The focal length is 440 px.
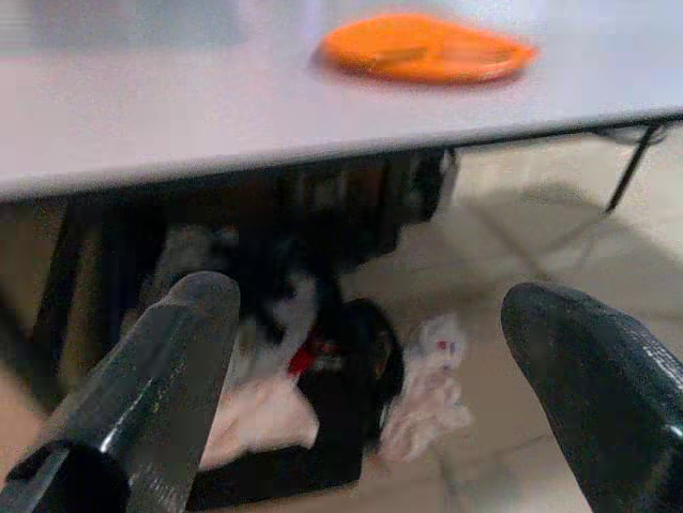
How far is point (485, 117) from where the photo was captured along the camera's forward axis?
13.99 inches

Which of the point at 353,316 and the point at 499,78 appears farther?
the point at 353,316

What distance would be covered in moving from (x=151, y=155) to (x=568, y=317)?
27.3 cm

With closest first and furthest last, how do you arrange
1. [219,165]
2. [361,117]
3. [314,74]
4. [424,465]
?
[219,165] < [361,117] < [314,74] < [424,465]

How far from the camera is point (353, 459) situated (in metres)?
0.772

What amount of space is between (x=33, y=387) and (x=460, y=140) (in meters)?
0.510

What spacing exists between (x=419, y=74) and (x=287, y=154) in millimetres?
178

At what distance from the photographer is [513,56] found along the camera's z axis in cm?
45.8

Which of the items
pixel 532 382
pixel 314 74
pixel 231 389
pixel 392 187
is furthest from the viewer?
pixel 392 187

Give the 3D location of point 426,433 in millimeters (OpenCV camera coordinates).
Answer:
(163, 339, 834)

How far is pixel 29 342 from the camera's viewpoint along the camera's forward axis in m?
0.441

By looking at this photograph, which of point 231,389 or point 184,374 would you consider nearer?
point 184,374

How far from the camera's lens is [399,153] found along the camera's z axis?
31.6 centimetres

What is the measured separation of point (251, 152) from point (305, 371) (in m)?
0.550

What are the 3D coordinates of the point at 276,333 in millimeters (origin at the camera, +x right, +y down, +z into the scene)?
(-114, 136, 775)

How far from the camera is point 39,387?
0.481m

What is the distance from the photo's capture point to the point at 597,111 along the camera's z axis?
1.247 ft

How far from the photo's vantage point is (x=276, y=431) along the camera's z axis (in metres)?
0.632

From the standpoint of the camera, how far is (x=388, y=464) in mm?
821

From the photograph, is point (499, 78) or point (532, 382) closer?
point (532, 382)

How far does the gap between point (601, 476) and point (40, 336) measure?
0.531m

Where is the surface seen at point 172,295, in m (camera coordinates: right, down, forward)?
(-0.032, 0.007, 0.084)

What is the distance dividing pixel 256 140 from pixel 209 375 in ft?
0.814
